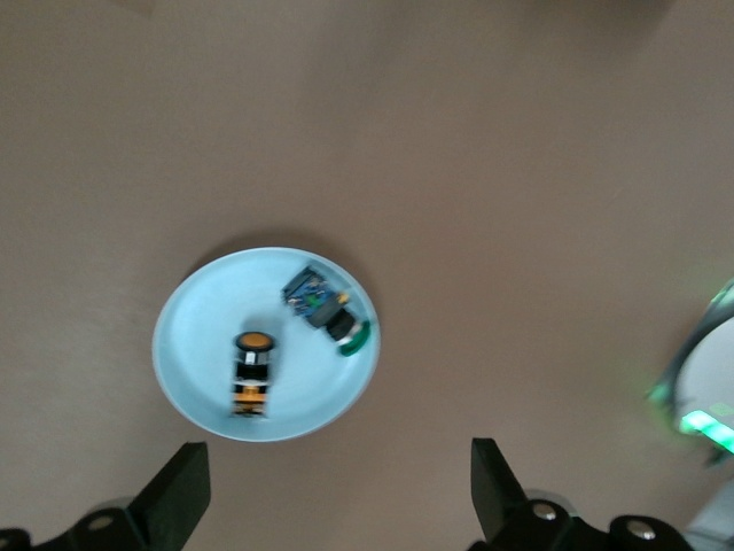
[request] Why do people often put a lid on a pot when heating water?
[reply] A lid traps heat and steam, so the water boils sooner and uses less energy.
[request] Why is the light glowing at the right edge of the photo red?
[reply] It isn't red; it's green.
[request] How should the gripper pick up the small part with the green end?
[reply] Grip it gently by its dark body and avoid pressing on the exposed electronics.
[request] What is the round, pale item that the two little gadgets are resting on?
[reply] It looks like a shallow plate or dish.
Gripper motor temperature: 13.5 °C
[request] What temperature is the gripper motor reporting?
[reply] 13.5 °C
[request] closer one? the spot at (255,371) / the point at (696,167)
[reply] spot at (255,371)
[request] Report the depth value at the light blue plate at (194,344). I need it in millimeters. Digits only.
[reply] 378
